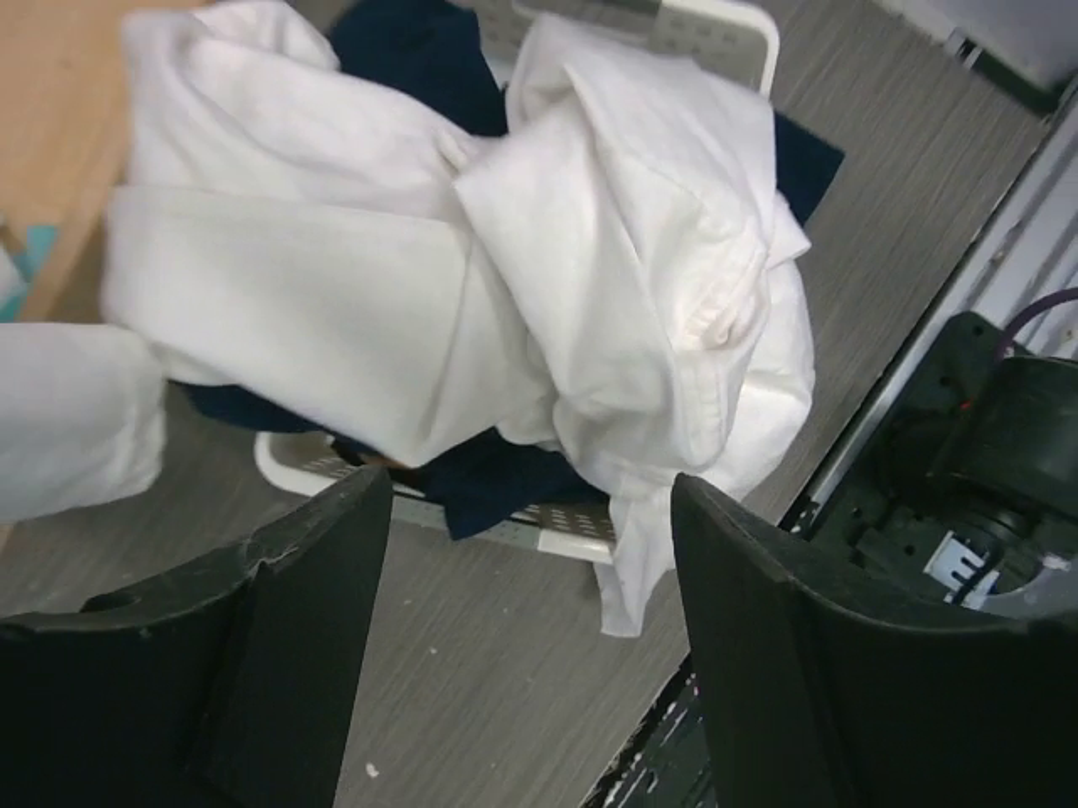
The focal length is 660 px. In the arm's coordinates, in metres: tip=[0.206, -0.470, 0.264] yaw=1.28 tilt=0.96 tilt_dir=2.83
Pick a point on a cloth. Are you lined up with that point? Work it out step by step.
Cloth: at (585, 318)
Going straight down, the gripper lands at: (521, 469)
Error right in the image ≈ 0.020 m
Error up in the image ≈ 0.054 m
Image right, in the arm's axes = (cos(yaw), sin(yaw)) = (cos(1.28), sin(1.28)) = (0.287, 0.958)
Image up, in the arm's axes = (-sin(yaw), cos(yaw)) = (-0.958, 0.287)
Move = error right * image right + error up * image up = 0.020 * (0.287, 0.958) + 0.054 * (-0.958, 0.287) = (-0.046, 0.035) m
Goal = tip + move = (0.206, -0.470) + (-0.046, 0.035) = (0.160, -0.435) m
Distance to move = sqrt((-0.046)^2 + 0.035^2) = 0.058 m
Lined up (within 0.02 m)? 0.058 >= 0.02, so no
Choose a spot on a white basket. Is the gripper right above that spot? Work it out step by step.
White basket: at (731, 37)
Going straight down, the gripper lands at: (521, 469)
Error right in the image ≈ 0.108 m
Error up in the image ≈ 0.229 m
Image right, in the arm's axes = (cos(yaw), sin(yaw)) = (cos(1.28), sin(1.28)) = (0.287, 0.958)
Image up, in the arm's axes = (-sin(yaw), cos(yaw)) = (-0.958, 0.287)
Move = error right * image right + error up * image up = 0.108 * (0.287, 0.958) + 0.229 * (-0.958, 0.287) = (-0.188, 0.169) m
Goal = tip + move = (0.206, -0.470) + (-0.188, 0.169) = (0.018, -0.301) m
Distance to move = sqrt((-0.188)^2 + 0.169^2) = 0.253 m
Lined up (within 0.02 m)? 0.253 >= 0.02, so no
